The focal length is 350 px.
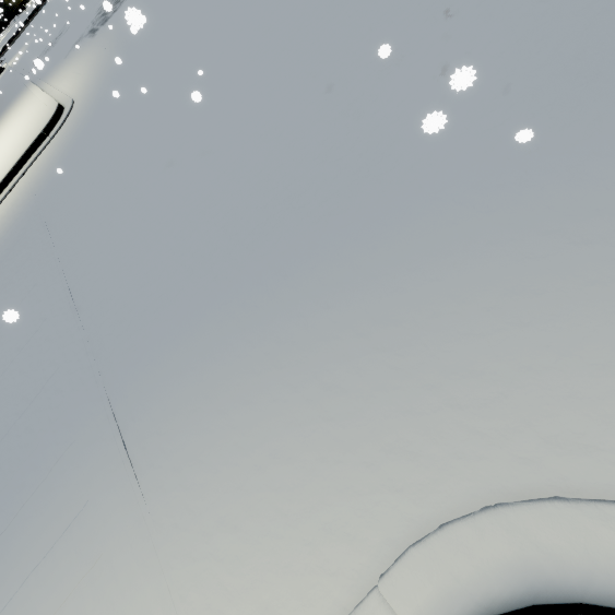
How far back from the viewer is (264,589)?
2299mm

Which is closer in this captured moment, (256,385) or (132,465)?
(256,385)

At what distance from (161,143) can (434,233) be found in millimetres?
5756

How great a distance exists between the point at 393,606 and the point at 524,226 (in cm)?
241

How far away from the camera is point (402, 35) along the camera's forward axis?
12.9 feet

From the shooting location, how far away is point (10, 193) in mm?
11413

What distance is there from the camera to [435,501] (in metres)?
1.99

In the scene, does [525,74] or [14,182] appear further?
[14,182]

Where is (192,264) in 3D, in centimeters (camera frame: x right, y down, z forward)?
(-137, -51, 427)

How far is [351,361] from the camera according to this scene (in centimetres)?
263

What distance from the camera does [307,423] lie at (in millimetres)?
2617

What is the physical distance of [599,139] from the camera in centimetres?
228

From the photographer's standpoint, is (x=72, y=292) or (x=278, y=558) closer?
(x=278, y=558)

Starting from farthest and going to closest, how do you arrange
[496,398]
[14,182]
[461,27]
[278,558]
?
[14,182]
[461,27]
[278,558]
[496,398]

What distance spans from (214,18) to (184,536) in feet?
31.9

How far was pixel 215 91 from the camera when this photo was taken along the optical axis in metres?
6.12

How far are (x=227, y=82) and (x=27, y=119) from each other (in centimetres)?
1293

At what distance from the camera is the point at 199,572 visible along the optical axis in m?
2.59

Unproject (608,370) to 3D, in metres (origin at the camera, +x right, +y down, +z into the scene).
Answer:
(1.60, 0.34, 1.79)

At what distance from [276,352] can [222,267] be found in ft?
4.65

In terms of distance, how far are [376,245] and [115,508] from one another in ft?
11.1

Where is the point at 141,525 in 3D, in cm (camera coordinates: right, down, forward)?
(-142, 189, 309)

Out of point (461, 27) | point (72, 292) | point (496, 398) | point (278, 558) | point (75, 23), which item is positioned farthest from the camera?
point (75, 23)
